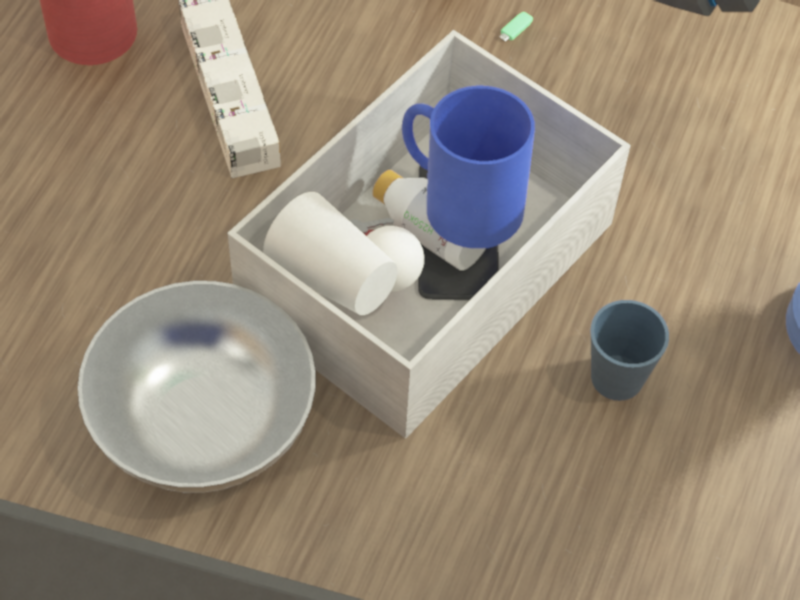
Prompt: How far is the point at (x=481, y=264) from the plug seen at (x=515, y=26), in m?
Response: 0.29 m.

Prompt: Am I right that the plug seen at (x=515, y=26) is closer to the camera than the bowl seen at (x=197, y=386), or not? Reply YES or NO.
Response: NO.

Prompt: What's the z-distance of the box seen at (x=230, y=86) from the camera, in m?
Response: 1.57 m.

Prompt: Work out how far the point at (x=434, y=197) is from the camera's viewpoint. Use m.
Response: 1.42 m.

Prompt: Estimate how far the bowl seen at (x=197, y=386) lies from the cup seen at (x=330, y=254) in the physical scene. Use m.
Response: 0.18 m.

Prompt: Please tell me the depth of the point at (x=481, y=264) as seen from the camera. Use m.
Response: 1.50 m.

